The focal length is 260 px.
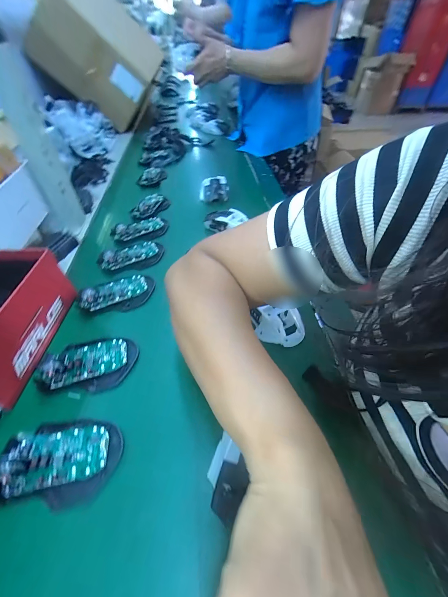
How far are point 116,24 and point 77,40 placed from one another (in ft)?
0.89

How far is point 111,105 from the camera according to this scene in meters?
0.96

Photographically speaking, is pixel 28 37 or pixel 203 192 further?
pixel 28 37

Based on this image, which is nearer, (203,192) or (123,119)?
(203,192)

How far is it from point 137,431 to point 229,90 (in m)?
1.42

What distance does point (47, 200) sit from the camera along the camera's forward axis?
0.49m

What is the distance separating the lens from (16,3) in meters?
0.79

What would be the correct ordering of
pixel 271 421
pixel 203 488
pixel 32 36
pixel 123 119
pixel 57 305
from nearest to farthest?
pixel 271 421 < pixel 203 488 < pixel 57 305 < pixel 32 36 < pixel 123 119

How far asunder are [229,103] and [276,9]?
704 millimetres

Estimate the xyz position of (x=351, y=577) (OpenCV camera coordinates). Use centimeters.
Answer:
(5.0, 11.0, 10.1)

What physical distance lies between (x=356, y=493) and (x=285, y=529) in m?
0.23

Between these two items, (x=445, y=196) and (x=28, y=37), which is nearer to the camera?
(x=445, y=196)

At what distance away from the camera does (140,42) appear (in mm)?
988

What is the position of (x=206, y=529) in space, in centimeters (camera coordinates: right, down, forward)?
(-1.5, 20.1, 22.3)

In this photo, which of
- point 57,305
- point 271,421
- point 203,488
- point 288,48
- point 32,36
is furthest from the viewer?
point 32,36

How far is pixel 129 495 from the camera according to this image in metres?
0.24

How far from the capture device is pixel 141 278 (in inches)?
16.82

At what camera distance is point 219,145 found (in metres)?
0.91

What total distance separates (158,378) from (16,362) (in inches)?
6.58

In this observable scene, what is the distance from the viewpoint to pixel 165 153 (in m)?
0.80

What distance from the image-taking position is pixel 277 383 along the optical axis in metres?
0.18

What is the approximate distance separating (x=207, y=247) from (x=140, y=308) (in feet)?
0.62

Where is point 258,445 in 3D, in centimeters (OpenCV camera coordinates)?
(1.9, 8.0, 14.0)
